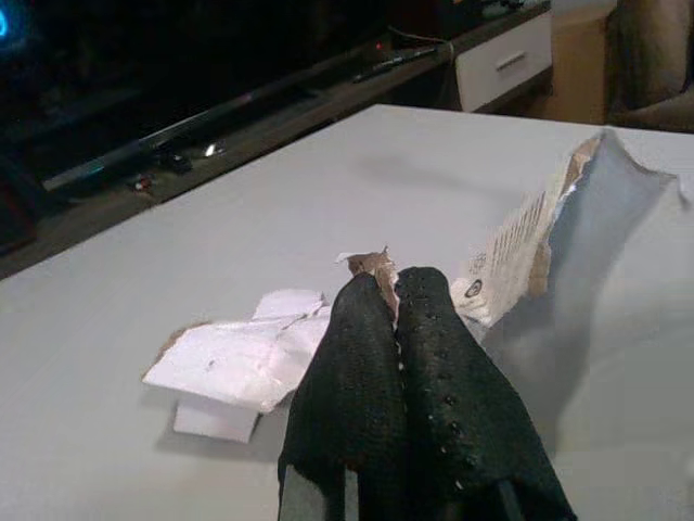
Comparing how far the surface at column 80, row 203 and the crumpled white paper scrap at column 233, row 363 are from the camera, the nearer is the crumpled white paper scrap at column 233, row 363.
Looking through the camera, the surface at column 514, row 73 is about 53.3 inches away.
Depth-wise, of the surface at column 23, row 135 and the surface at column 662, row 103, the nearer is the surface at column 23, row 135.
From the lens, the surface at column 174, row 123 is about 39.4 inches away.
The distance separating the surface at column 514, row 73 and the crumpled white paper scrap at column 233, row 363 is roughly 56.4 inches.
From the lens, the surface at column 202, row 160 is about 36.3 inches away.
